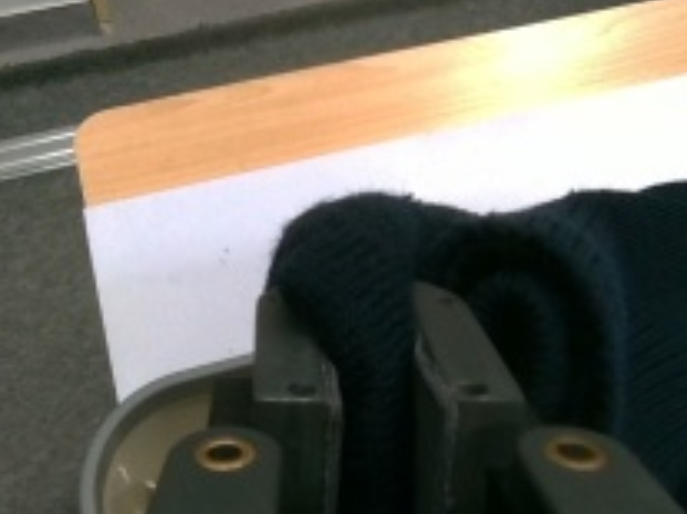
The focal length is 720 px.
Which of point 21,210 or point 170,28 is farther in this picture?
point 170,28

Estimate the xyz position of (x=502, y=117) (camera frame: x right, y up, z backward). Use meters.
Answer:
(0.094, 0.083, -0.445)

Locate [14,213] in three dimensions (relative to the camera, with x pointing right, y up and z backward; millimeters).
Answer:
(-538, 71, -1135)

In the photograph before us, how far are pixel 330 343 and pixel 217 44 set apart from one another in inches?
55.83

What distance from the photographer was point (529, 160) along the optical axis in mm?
425

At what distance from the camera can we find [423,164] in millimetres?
418

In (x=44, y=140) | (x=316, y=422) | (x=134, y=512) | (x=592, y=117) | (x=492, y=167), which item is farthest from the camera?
(x=44, y=140)

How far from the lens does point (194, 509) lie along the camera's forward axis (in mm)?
62

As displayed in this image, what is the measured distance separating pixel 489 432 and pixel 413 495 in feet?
0.053

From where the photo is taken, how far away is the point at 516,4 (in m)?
1.557

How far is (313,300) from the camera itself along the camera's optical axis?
0.307 feet

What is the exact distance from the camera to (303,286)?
0.311ft

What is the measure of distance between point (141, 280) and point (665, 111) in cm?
32.8

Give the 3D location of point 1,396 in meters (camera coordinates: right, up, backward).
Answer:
(-0.475, -0.194, -0.950)

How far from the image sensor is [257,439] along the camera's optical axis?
7.3 cm

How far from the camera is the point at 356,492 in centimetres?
8.8

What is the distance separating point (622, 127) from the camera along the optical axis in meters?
0.447

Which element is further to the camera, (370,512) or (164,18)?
(164,18)

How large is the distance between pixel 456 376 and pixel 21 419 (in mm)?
985

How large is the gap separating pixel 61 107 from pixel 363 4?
0.649 m

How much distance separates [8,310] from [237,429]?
1.076 metres

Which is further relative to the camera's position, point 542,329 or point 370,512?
point 542,329

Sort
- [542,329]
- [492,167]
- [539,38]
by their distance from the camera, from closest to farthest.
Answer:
[542,329]
[492,167]
[539,38]
